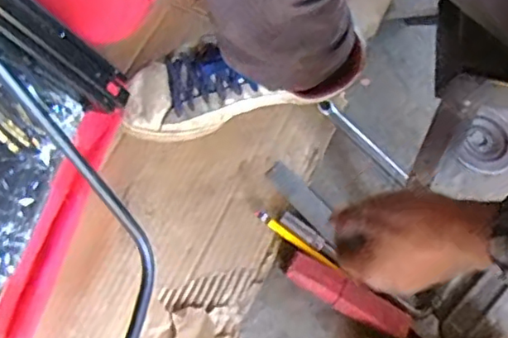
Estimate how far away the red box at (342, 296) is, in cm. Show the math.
Edges: (290, 260), (410, 337)
True size ≈ 14.1 cm
Size in the image = √((410 - 290)² + (337 - 260)²) = 143 px
Focal length ≈ 590 px
Distance from the camera = focal length · true size / size in the image = 590 · 14.1 / 143 = 58.2 cm
